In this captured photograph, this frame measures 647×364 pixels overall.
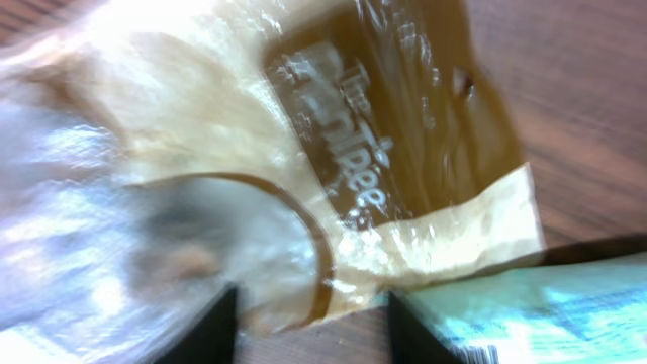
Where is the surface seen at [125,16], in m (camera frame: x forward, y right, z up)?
(0.085, -0.051, 0.043)

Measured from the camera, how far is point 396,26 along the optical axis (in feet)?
0.307

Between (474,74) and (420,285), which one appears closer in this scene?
(474,74)

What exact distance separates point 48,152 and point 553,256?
17.2 centimetres

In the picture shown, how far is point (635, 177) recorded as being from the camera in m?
0.111

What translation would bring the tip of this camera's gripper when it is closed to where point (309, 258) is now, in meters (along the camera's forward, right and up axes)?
(0.022, -0.004, 0.007)

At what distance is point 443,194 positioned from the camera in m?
0.108

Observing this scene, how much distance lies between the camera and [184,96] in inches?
3.62

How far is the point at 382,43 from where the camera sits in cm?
9.4

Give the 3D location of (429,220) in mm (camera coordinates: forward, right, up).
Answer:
(112, 37, -14)

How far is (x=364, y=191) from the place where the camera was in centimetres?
10.8

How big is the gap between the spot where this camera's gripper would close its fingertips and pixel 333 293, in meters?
0.030

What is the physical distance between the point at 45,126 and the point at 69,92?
0.012 meters

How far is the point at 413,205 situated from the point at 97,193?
0.097m

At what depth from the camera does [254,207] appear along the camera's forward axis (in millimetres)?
107

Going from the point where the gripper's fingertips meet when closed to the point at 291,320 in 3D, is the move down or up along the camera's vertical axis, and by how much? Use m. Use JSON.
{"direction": "down", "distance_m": 0.018}

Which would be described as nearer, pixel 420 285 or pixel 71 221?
pixel 71 221

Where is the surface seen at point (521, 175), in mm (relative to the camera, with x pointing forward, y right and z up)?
(112, 69, 2)

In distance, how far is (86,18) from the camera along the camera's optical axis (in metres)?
0.089

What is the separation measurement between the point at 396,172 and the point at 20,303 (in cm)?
12.4

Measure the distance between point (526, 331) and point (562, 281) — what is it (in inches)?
0.84

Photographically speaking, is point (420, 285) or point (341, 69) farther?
point (420, 285)

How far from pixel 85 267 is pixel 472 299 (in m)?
0.126

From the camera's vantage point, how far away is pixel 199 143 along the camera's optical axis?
96mm

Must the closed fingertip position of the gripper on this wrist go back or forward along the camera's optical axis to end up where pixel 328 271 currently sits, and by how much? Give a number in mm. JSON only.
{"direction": "forward", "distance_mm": 25}
